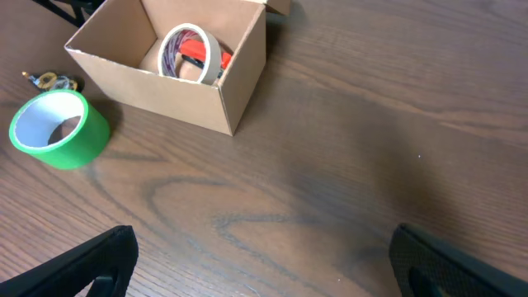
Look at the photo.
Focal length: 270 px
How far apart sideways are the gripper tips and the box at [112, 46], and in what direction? left by 7.9 in
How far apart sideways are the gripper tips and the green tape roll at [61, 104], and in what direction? left by 10.4 in
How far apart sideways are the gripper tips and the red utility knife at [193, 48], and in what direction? left by 3.9 in
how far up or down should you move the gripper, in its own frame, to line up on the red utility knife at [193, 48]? up by 1.7 in
